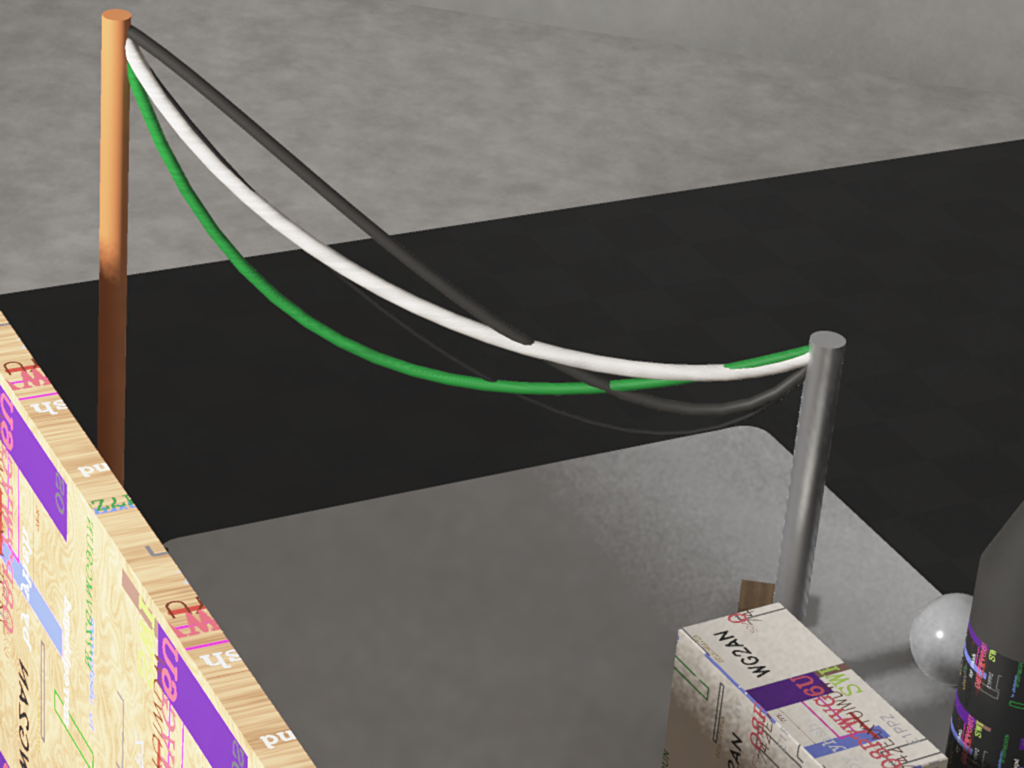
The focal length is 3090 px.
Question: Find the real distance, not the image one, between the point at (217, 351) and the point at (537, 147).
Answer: 2.33 metres

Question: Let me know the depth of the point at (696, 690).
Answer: 1.75 metres

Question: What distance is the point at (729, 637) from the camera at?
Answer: 1.75 metres

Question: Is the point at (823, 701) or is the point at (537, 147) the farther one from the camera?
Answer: the point at (537, 147)

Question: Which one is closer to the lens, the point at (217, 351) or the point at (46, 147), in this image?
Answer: the point at (217, 351)

